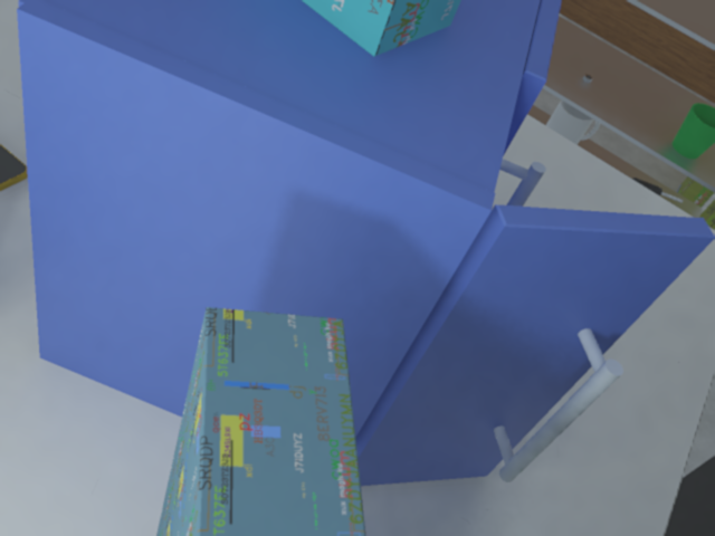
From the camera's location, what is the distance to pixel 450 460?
0.546 metres

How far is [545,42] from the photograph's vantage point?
460mm

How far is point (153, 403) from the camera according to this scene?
0.546 m

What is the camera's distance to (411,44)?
0.413 meters

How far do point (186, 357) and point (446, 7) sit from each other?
277 millimetres

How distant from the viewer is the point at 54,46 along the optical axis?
0.343 meters

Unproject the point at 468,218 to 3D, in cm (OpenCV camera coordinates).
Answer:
(5.2, -2.3, 34.4)

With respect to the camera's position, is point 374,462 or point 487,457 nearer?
point 374,462

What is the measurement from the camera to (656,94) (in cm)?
150.3

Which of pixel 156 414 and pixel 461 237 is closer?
pixel 461 237

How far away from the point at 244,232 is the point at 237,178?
37mm

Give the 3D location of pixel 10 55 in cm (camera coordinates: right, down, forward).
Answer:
(-35.5, -21.8, 75.0)

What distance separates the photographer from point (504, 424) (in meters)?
0.513

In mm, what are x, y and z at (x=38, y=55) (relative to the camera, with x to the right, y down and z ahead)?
(-152, -101, 349)

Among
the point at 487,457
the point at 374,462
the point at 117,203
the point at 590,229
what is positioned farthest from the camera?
the point at 487,457

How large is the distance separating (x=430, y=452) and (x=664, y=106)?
1200mm

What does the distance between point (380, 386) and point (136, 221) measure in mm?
176

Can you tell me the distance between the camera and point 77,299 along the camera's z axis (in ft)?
1.576

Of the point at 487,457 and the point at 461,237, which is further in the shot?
the point at 487,457

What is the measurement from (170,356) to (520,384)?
0.764 ft

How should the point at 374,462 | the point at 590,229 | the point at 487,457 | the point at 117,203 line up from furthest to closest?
the point at 487,457 → the point at 374,462 → the point at 117,203 → the point at 590,229

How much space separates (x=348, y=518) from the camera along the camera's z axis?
0.740 ft

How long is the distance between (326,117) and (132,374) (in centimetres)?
27.5
